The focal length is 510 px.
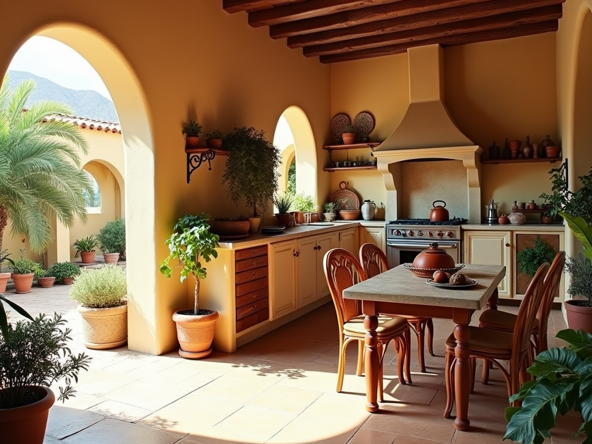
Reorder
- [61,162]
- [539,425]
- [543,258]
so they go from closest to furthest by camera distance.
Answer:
[539,425] → [543,258] → [61,162]

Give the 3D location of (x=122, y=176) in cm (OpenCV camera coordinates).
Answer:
(-378, -98, 1093)

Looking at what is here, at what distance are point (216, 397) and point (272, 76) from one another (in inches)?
162

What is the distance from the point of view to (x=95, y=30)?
380 centimetres

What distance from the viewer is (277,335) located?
5240 millimetres

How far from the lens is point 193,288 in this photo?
4.77 metres

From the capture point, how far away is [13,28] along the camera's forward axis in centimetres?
321

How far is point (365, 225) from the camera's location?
7.27 metres

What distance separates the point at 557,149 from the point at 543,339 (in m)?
3.74

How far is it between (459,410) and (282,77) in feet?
15.4

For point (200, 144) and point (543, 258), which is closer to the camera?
point (200, 144)

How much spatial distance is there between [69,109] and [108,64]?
5.73 m

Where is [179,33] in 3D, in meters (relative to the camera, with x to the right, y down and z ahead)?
(-1.09, -1.76, 4.67)

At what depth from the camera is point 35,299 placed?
7.27 meters

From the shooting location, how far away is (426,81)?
7004 millimetres

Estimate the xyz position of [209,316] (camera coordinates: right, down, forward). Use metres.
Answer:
(-0.75, 0.81, 4.40)

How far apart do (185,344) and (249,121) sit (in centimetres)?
263

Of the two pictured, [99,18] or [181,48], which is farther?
[181,48]

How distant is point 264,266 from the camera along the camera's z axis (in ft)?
16.5

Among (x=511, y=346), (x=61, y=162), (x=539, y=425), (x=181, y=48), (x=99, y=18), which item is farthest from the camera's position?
(x=61, y=162)

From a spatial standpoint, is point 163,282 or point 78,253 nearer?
point 163,282

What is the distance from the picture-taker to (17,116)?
7.87m

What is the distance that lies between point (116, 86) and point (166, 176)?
34.2 inches
